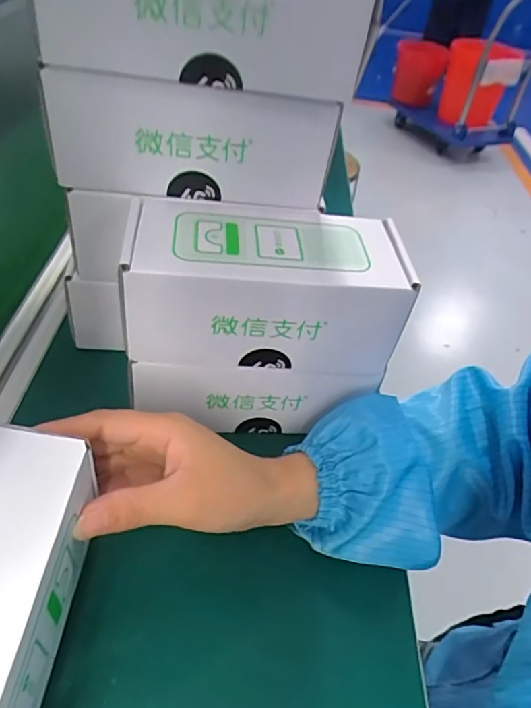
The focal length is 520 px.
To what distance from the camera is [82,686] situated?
0.275 meters

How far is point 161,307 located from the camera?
316 millimetres

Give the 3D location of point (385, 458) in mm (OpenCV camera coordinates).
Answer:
(74, 65, 320)

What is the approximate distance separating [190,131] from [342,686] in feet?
1.134

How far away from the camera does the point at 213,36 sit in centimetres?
28.8

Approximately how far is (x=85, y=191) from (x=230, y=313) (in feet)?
0.438

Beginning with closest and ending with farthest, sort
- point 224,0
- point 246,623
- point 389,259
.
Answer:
1. point 224,0
2. point 246,623
3. point 389,259

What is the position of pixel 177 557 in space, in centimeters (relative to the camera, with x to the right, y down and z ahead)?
(-5.6, 13.0, 33.2)

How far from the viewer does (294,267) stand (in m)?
0.324

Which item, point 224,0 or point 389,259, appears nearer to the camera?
point 224,0

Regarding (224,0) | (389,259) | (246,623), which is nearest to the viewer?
(224,0)

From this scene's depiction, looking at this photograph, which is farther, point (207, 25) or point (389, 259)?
point (389, 259)

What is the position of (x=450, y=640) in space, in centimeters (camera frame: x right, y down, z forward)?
(17.4, 26.9, 48.5)

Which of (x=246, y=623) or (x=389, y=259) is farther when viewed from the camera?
(x=389, y=259)

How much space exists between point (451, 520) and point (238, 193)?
0.913ft

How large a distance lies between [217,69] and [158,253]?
110mm

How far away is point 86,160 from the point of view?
0.334 metres

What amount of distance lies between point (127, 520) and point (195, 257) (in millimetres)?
155

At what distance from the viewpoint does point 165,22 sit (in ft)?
0.918

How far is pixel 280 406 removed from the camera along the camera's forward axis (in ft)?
1.296

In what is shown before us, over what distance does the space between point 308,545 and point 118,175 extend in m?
0.277

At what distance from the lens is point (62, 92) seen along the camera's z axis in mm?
306

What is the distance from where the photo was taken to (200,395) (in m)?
0.380
